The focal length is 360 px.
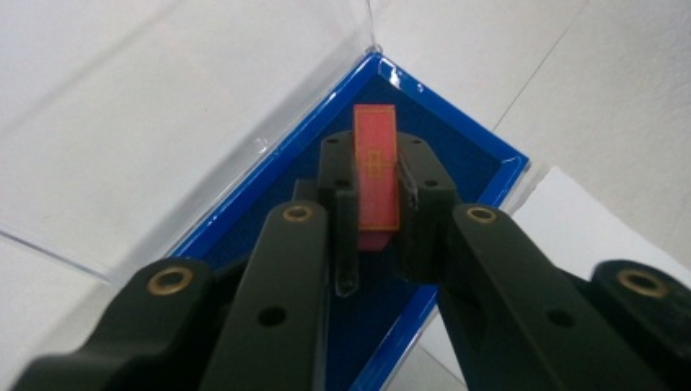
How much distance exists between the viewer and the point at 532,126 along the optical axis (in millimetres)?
172

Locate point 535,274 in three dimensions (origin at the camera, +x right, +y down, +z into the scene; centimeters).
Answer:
(3.3, 1.4, 6.2)

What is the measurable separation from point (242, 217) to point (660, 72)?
0.761 feet

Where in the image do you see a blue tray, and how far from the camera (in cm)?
(457, 134), 15.0 cm

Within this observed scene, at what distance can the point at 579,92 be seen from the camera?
182mm

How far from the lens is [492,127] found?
0.169 meters

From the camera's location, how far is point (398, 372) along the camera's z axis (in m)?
0.131

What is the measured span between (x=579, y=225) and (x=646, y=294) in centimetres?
10.9

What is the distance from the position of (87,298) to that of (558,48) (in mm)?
249

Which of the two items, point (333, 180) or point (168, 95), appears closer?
point (333, 180)

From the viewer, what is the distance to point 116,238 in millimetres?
137

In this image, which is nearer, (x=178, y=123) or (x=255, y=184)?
(x=255, y=184)

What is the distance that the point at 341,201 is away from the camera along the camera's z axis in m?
0.085

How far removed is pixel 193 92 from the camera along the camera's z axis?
0.526 feet

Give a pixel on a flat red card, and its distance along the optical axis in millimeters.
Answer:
(375, 168), 102 millimeters

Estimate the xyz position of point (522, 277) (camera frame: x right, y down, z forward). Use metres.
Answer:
(0.031, 0.014, 0.061)

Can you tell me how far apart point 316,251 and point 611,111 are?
189mm

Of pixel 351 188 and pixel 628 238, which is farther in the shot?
pixel 628 238

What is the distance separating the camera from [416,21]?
0.611 feet
